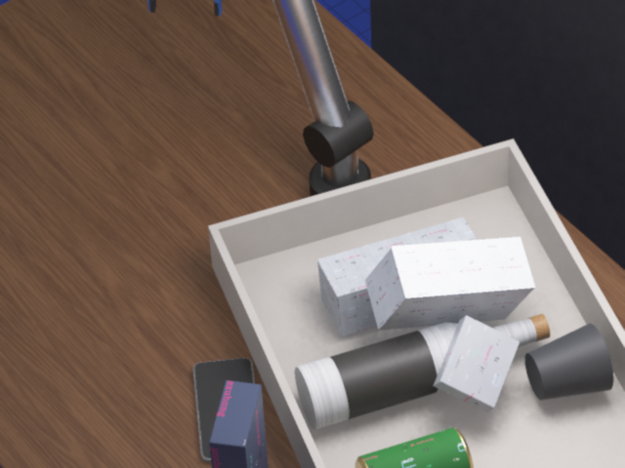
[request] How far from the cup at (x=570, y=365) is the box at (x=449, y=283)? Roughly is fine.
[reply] Approximately 17 cm.
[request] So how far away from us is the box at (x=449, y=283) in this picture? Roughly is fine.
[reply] The box at (x=449, y=283) sits about 293 cm away.
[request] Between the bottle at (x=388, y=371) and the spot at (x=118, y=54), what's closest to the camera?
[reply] Should be the bottle at (x=388, y=371).
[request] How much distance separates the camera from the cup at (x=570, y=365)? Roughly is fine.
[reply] I'd estimate 294 cm.
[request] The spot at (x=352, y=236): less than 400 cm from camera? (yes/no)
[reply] Yes.
